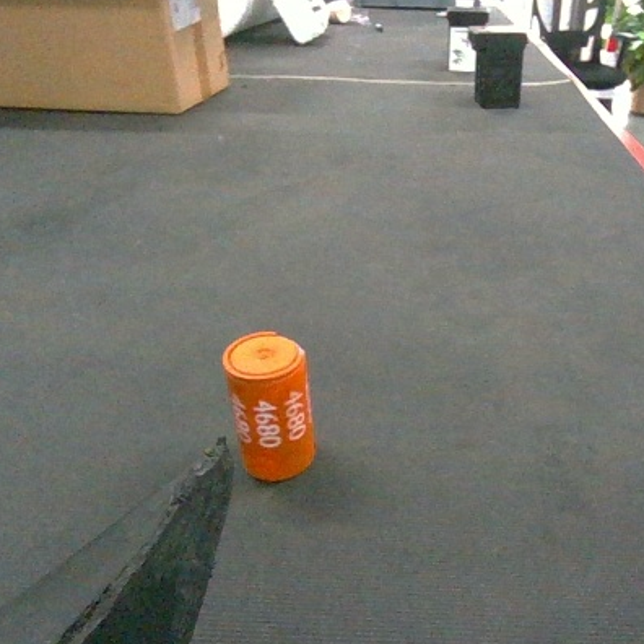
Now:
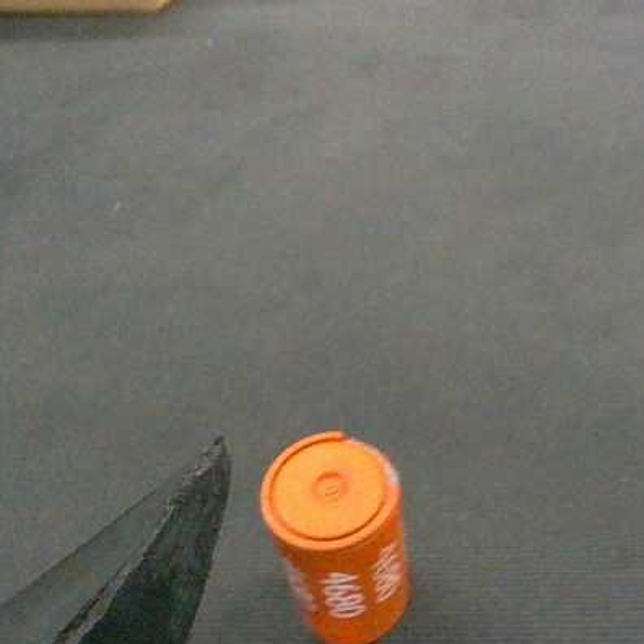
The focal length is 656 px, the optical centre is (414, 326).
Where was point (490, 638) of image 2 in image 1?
[362, 478]
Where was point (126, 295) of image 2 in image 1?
[141, 294]
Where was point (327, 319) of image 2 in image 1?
[285, 313]
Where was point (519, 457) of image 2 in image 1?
[403, 392]
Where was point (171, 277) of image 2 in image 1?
[175, 285]
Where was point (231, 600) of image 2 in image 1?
[198, 455]
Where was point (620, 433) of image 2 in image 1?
[475, 382]
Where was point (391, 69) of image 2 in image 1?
[360, 161]
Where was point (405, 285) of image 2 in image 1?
[344, 296]
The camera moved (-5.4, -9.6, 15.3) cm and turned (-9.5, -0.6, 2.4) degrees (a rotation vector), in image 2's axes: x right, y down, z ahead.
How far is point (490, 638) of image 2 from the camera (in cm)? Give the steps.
Same point in image 1: (362, 478)
Lens distortion: small
With the camera's turn undone = (362, 478) rotated by (9.5, 0.6, -2.4) degrees = (374, 368)
Disparity in y = 368 − 638 = -270 px
Pixels from centre = 368 − 326 = 42 px
Depth = (focal length × move down − pixels from centre × move ahead) / disparity = (656 × (-9.6) − 42 × 15.3) / (-270) = (-6297.6 − 642.6) / (-270) = -6940.2 / (-270) = 25.7 cm
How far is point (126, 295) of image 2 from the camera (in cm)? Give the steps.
Same point in image 1: (141, 294)
Lens distortion: small
With the camera's turn undone = (141, 294) rotated by (9.5, 0.6, -2.4) degrees = (140, 195)
Disparity in y = 195 − 295 = -100 px
Pixels from centre = 195 − 326 = -131 px
Depth = (focal length × move down − pixels from centre × move ahead) / disparity = (656 × (-9.6) − (-131) × 15.3) / (-100) = (-6297.6 − (-2004.3)) / (-100) = -4293.3 / (-100) = 42.9 cm
